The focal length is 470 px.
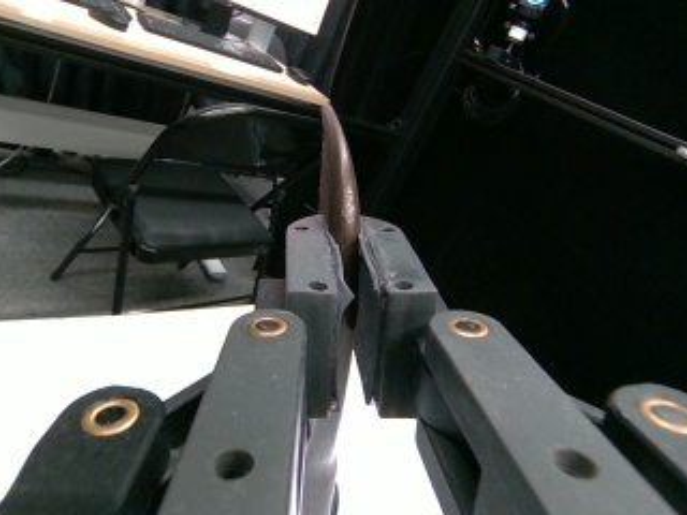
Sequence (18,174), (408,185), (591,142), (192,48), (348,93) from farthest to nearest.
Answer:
(18,174) > (408,185) > (348,93) > (192,48) > (591,142)

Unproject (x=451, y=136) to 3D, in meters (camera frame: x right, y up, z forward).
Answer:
(0.315, 0.357, 1.393)

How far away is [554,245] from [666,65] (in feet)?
1.441

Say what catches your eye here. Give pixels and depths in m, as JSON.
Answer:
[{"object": "black folding chair", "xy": [187, 209], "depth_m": 1.143}, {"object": "long dark brown utensil", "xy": [342, 181], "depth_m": 0.110}]

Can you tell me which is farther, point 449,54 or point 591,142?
point 449,54

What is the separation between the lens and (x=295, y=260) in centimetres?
9.4

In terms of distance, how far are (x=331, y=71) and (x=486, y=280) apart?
2.557 ft

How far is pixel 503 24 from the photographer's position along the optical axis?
125.5cm

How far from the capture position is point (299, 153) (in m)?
1.187

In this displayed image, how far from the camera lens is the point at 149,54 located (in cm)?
98.3

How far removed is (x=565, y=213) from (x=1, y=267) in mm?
1556

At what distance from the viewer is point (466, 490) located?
0.068 m

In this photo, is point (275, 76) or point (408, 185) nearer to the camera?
point (275, 76)

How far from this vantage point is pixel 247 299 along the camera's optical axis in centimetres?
165.4

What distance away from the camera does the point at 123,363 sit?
432 mm

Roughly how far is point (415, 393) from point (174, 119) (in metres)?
1.922

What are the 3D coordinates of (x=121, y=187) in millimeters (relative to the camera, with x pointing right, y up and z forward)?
(-482, 152, 975)

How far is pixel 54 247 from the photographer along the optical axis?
144.8 cm
